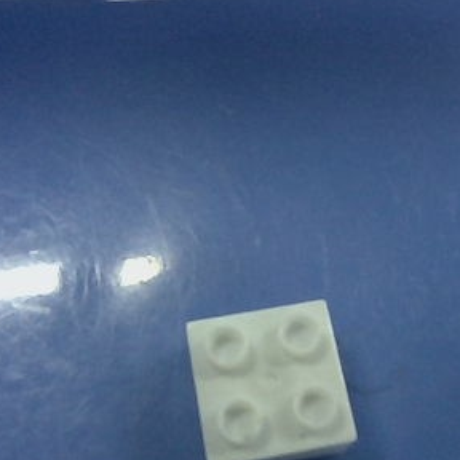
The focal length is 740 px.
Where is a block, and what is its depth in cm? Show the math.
Location: (272, 393)
Edges: (196, 399), (343, 374)
Size in pixels = sqrt((343 - 196)^2 + (399 - 374)^2) = 149 px
Physical size: about 3.2 cm
Depth = focal length * physical size / size in pixels = 740 * 3.2 / 149 = 15.9 cm
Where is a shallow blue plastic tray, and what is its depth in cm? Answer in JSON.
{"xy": [75, 122], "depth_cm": 20.2}
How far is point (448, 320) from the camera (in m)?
0.187
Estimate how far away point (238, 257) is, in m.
0.190
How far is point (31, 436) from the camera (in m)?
0.172
